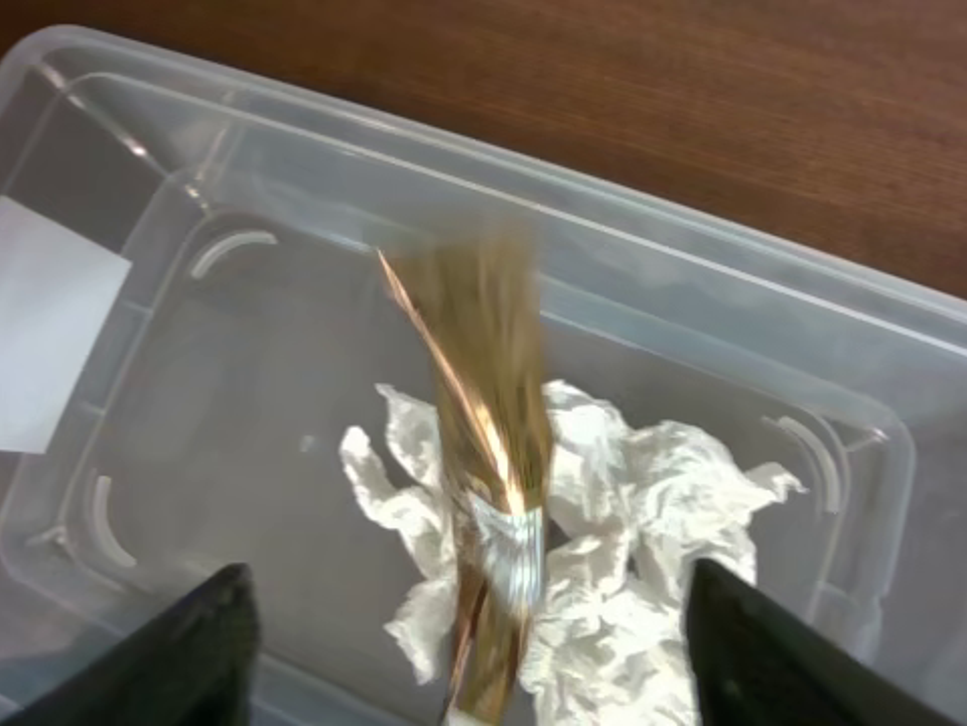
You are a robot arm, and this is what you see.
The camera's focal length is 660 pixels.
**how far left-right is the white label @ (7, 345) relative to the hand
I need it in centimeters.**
left: 15.9 cm

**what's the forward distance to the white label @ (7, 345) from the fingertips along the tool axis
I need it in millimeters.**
130 mm

